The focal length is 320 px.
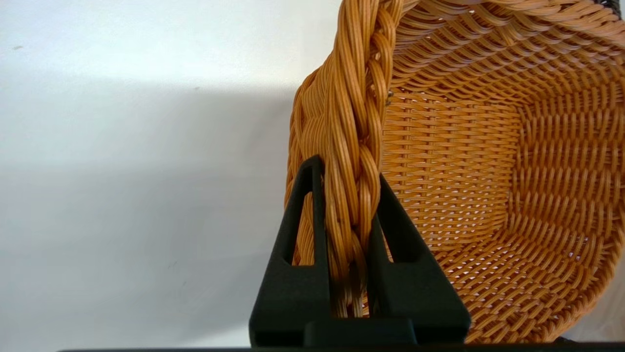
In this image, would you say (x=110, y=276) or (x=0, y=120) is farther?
(x=110, y=276)

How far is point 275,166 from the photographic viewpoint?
0.928ft

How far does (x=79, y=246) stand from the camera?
8.53 inches

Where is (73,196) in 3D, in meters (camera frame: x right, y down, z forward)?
(-0.165, 0.011, 0.212)

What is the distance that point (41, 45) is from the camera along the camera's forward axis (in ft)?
0.636

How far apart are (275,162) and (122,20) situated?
0.492 ft

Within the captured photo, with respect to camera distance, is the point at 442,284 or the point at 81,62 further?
the point at 81,62

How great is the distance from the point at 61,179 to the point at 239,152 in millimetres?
122

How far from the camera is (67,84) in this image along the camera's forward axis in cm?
20.2

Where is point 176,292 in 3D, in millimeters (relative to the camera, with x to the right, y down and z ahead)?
(-114, 91, 254)

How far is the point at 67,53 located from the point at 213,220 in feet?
0.493

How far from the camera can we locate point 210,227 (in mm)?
262

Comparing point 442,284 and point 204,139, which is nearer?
point 442,284

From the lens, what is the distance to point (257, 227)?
28.2 cm

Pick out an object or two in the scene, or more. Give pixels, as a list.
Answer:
- orange basket (478, 162)

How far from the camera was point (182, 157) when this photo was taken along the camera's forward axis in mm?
244

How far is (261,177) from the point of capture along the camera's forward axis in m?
0.278

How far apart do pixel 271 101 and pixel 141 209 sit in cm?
13.5
